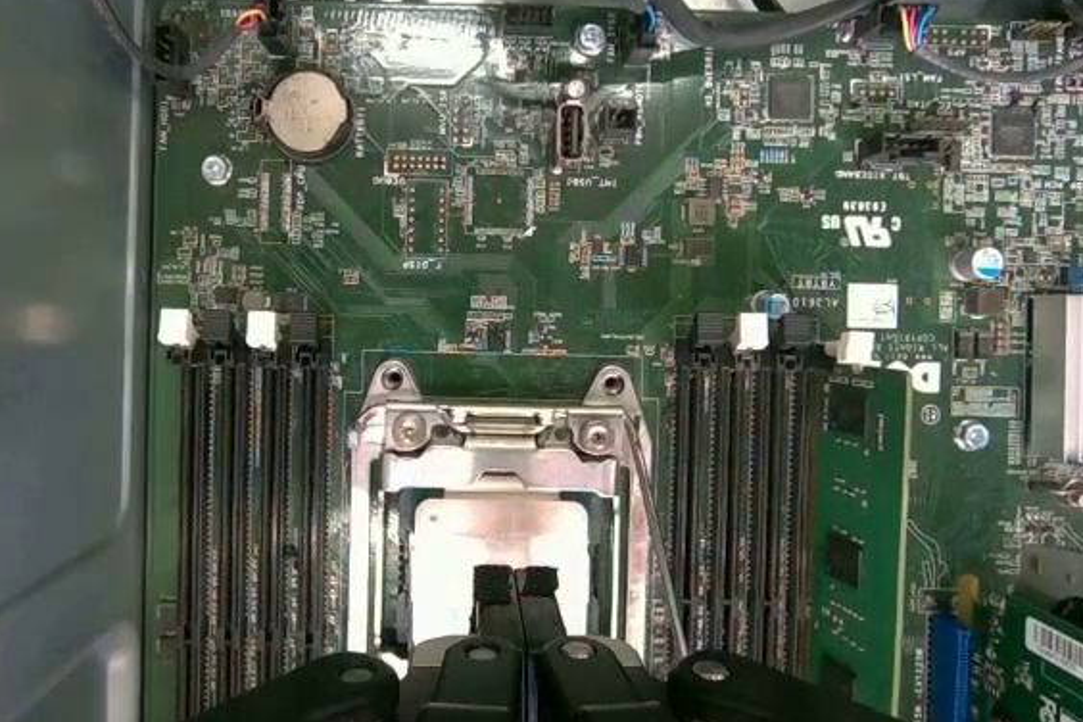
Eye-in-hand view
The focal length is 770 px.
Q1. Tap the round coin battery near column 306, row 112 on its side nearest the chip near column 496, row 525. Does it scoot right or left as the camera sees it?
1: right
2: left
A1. 2

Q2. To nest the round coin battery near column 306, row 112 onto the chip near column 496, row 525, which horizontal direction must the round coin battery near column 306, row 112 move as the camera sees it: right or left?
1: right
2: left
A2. 1

